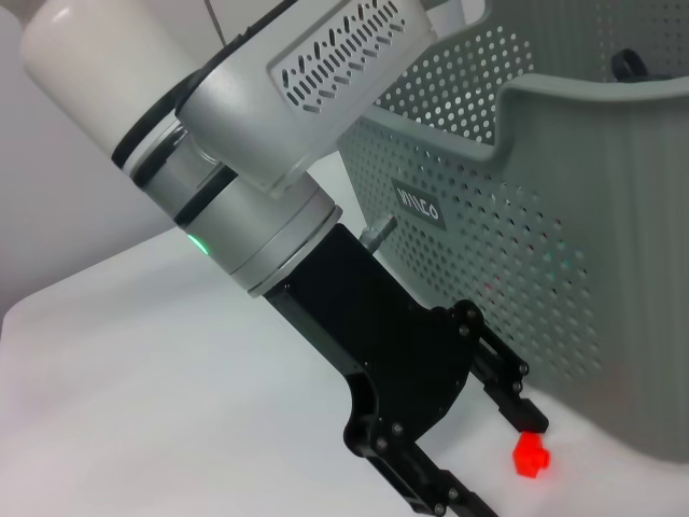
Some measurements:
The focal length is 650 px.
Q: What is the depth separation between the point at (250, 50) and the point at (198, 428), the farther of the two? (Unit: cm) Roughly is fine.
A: ~22 cm.
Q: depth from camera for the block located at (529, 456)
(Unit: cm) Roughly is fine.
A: ~32 cm.
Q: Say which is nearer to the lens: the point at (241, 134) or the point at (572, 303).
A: The point at (241, 134).
